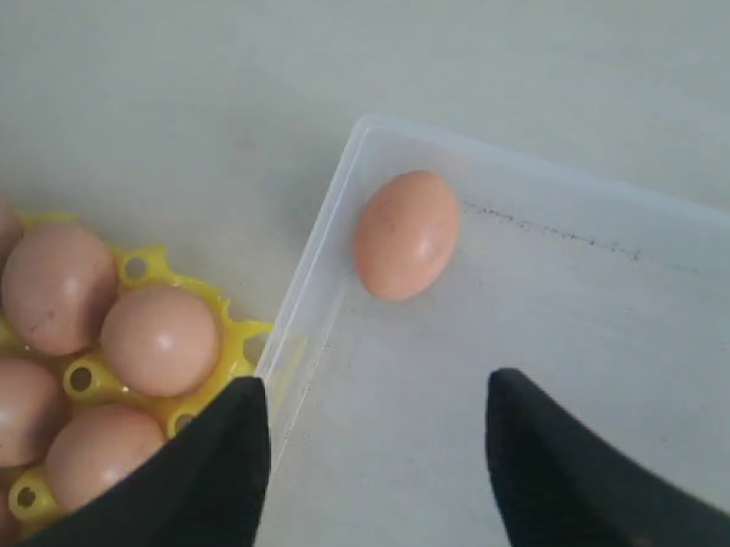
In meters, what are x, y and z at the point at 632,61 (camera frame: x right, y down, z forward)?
(0.130, -0.103, 0.288)

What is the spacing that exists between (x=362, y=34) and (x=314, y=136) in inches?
2.38

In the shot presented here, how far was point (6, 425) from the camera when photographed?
22.2 centimetres

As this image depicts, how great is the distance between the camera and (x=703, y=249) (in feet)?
0.836

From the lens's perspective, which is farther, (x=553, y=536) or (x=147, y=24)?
(x=147, y=24)

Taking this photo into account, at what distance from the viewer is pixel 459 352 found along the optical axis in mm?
272

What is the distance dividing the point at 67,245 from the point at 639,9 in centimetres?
28.5

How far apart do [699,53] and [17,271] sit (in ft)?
1.032

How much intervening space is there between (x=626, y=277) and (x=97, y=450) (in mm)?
227

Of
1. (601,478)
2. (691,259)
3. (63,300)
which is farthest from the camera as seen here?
(691,259)

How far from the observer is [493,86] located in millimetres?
294

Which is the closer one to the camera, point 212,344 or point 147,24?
point 212,344

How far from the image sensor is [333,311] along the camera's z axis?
28.2 centimetres

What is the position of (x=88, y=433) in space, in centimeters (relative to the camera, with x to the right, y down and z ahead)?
(-10.0, 5.8, 22.2)

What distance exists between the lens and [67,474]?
0.216m

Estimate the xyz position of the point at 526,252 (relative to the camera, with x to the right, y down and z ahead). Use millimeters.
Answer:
(74, -10, 275)

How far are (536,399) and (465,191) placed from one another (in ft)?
0.609

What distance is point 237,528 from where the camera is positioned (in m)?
0.099

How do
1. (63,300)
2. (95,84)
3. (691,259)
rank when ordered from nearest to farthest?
(63,300)
(691,259)
(95,84)

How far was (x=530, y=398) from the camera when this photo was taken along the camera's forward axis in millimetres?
102

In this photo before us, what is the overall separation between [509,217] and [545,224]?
0.054 feet

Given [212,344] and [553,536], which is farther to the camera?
[212,344]

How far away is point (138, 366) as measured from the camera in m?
0.223
